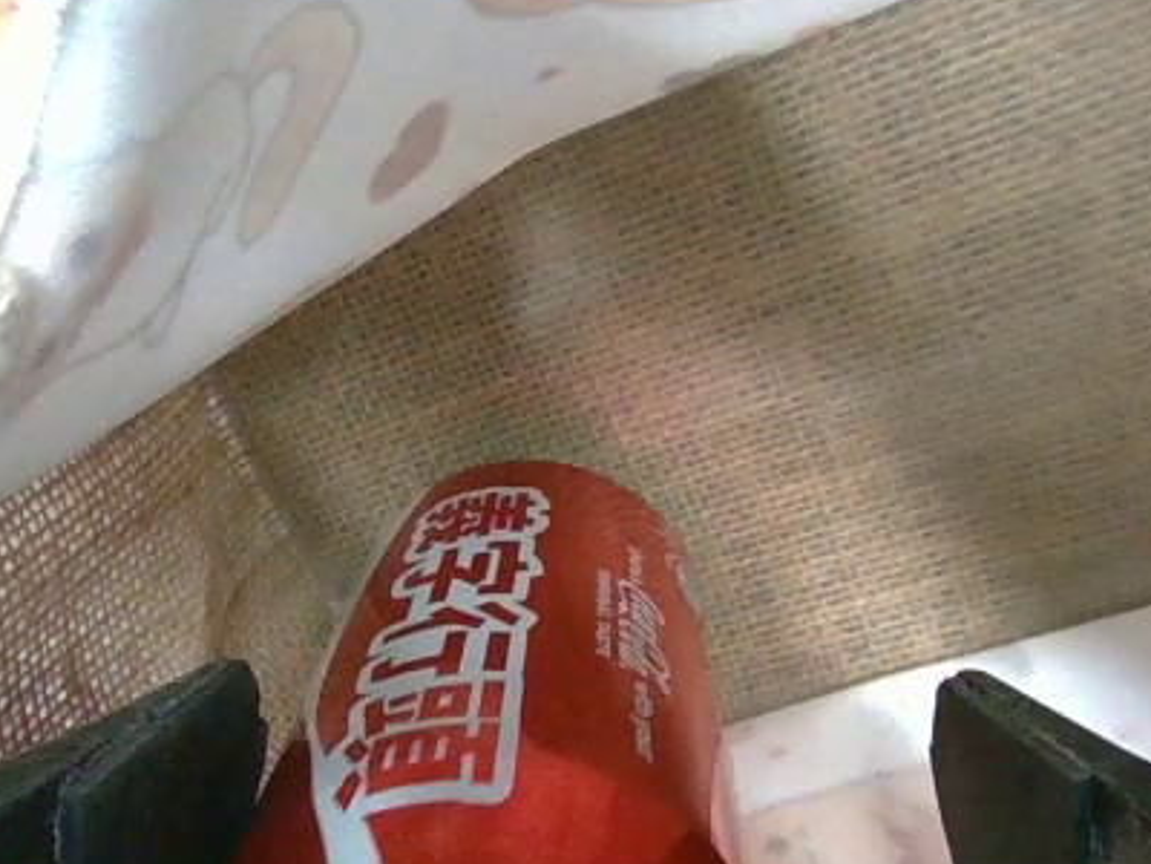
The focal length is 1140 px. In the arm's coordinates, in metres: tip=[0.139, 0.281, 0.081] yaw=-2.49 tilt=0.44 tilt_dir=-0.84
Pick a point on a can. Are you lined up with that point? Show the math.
Can: pixel (507, 741)
Going straight down, the gripper lands at: (616, 675)
Gap right in the picture: about -0.011 m
Gap up in the picture: about 0.007 m, after correcting for the viewing angle (in raw pixels, the point is below the landing spot)
Picture right, in the arm's axes = (cos(yaw), sin(yaw)) = (cos(-2.49), sin(-2.49)) = (-0.795, -0.606)
Picture up, in the arm's axes = (-sin(yaw), cos(yaw)) = (0.606, -0.795)
Move = gap right * picture right + gap up * picture up = -0.011 * (-0.795, -0.606) + 0.007 * (0.606, -0.795) = (0.013, 0.001) m
Target = tip + move = (0.139, 0.281) + (0.013, 0.001) = (0.152, 0.282) m
Distance to move = sqrt(0.013^2 + 0.001^2) = 0.013 m
Lined up (within 0.02 m)? 0.013 < 0.02, so yes
